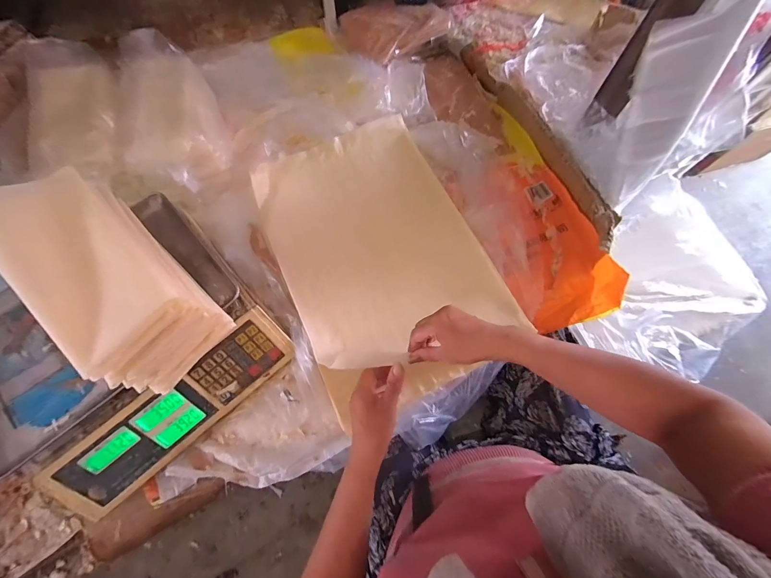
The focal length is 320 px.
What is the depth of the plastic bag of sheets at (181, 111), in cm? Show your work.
Edges: (154, 29), (154, 174)
Physical size ≈ 26.0 cm
Apparent size = 174 − 29 = 145 px
Distance = focal length × physical size ÷ apparent size = 320 × 26.0 ÷ 145 = 57.4 cm
